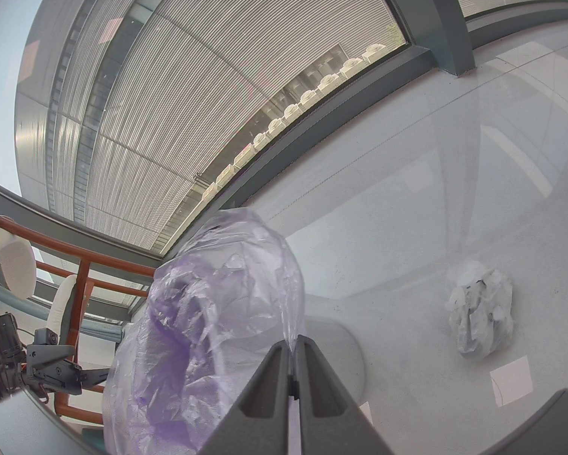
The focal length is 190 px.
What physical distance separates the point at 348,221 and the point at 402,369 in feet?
0.818

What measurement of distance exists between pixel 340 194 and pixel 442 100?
29.3 cm

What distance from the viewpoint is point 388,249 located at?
0.881 ft

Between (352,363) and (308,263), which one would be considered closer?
(352,363)

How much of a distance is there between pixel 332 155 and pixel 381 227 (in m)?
0.224

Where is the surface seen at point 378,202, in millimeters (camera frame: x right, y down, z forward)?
(160, -44, 310)

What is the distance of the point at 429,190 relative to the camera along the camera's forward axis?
0.824 feet

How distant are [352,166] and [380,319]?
292 millimetres

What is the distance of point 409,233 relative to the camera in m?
0.254

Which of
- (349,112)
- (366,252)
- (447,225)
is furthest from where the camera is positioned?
(349,112)

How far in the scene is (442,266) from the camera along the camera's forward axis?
0.206 metres

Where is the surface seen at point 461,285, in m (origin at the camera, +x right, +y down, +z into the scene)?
(0.222, 0.069, 0.180)

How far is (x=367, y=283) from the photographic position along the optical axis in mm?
273

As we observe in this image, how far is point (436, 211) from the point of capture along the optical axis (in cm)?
23.5

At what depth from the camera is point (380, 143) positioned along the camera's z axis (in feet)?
1.140

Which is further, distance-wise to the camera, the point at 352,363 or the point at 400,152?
the point at 400,152

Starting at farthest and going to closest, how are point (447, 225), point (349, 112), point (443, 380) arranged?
1. point (349, 112)
2. point (447, 225)
3. point (443, 380)

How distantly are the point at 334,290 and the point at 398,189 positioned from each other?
20.2 centimetres

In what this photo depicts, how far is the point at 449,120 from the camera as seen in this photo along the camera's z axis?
0.255m

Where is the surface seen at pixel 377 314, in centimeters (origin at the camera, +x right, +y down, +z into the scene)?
(13.4, 12.4, 24.4)

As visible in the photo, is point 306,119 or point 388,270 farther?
point 306,119

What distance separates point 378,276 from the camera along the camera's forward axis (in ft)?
0.869

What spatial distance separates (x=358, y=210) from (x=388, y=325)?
19.7cm
